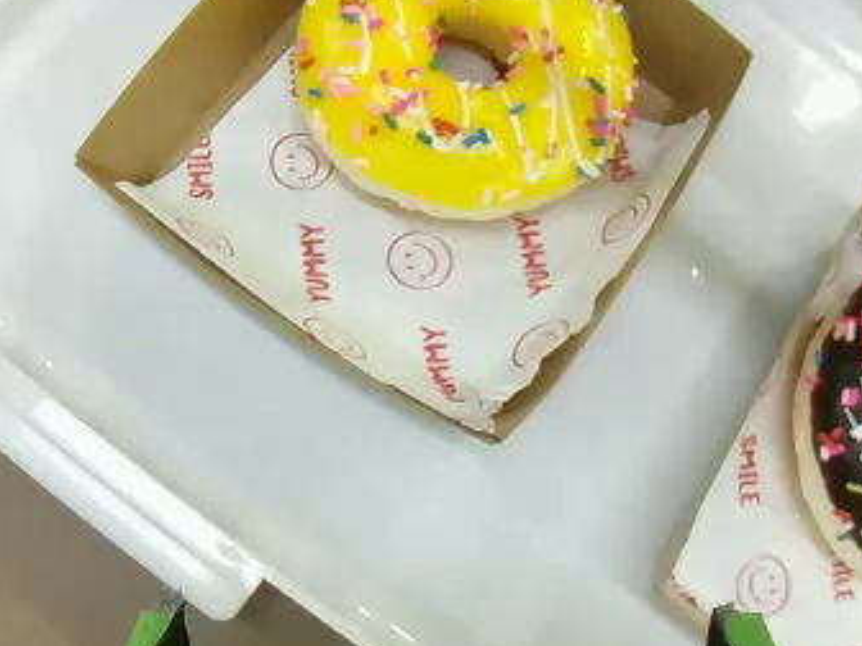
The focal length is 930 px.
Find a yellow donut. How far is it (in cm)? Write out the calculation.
Location: (445, 147)
Opposite edges: (299, 43), (632, 87)
Size in pixels = √((632 − 299)² + (87 − 43)²) = 336 px
Actual size ≈ 9.0 cm
Distance from the camera = focal length × actual size / size in pixels = 930 × 9.0 / 336 = 24.9 cm
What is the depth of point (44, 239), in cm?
24.3
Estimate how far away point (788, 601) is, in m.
0.247
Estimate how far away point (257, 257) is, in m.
0.249
